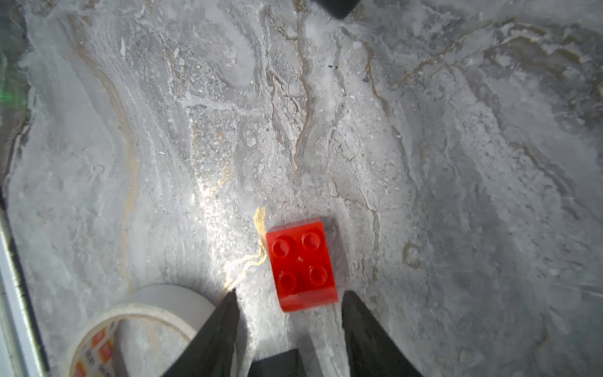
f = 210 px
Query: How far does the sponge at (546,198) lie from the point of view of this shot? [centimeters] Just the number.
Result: not visible
